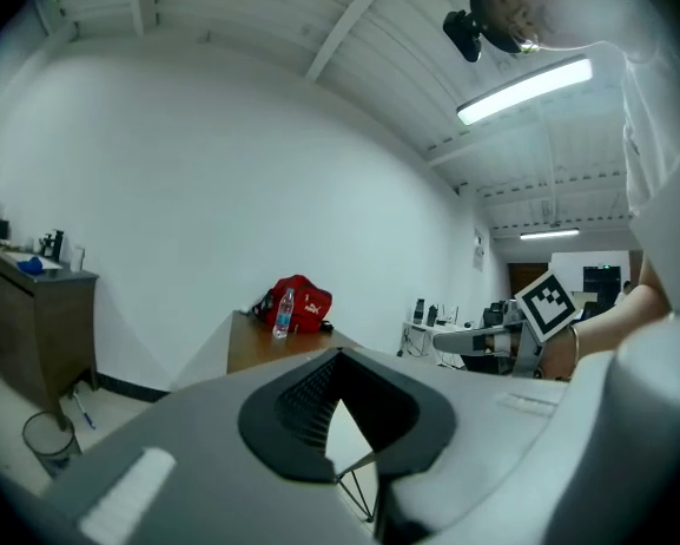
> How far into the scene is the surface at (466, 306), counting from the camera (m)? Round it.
2.11 meters.
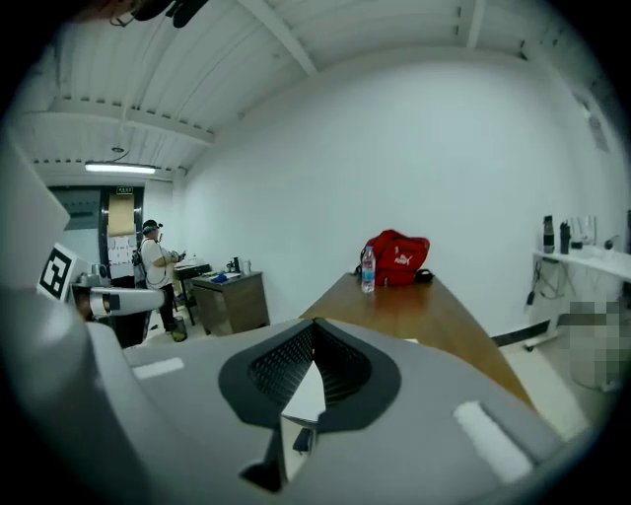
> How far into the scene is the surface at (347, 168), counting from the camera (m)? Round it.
1.00 meters.
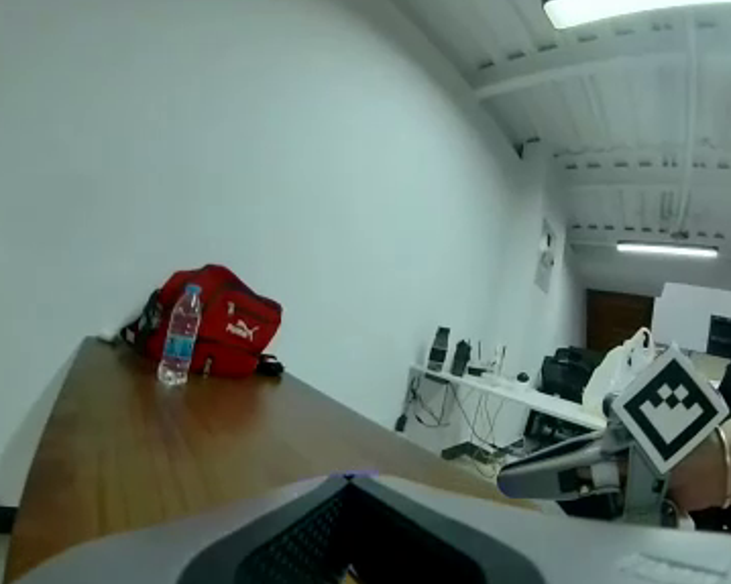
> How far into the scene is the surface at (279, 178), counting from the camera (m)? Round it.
1.06 meters.
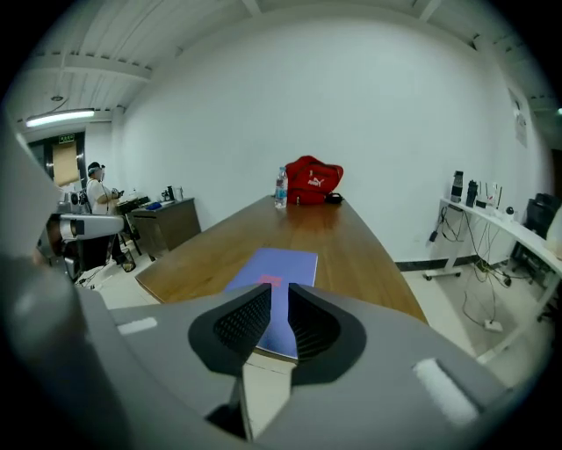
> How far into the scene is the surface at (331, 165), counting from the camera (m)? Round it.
0.76 meters.
